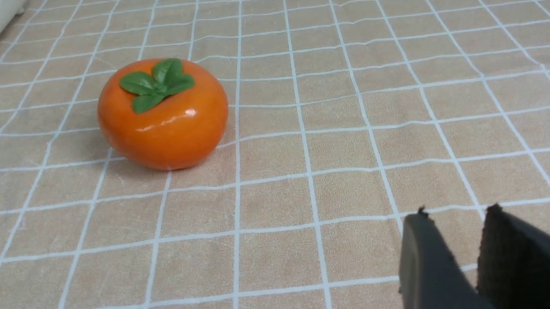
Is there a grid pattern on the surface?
Yes, white grid lines.

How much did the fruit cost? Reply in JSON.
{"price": null, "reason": "can't tell from the photo"}

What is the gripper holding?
Nothing.

How wide is the persimmon at pixel (163, 119) where the fingers would close on it?
0.083 m

Work out how far the persimmon at pixel (163, 119) is from the camera's viewpoint.
0.281 m

